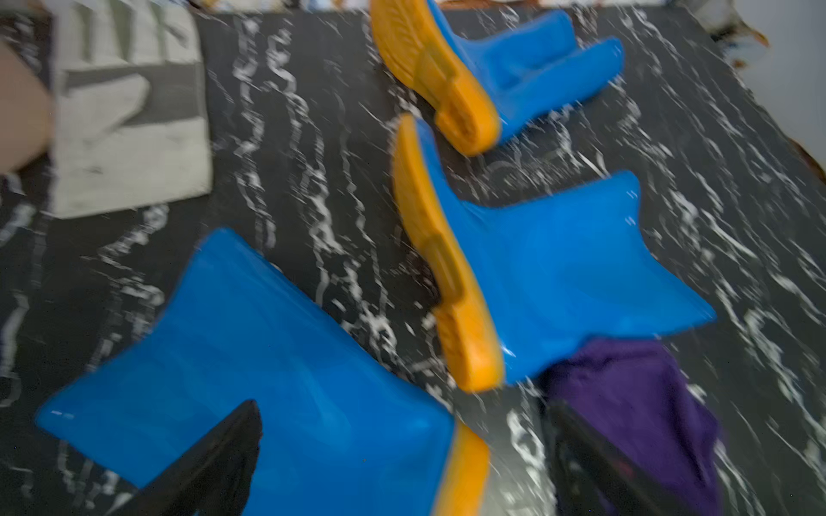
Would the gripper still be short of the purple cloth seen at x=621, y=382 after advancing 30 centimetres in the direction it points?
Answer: No.
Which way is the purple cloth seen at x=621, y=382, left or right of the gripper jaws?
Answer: Right.
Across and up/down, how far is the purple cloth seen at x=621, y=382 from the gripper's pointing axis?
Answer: 20.7 centimetres right and 13.9 centimetres down.
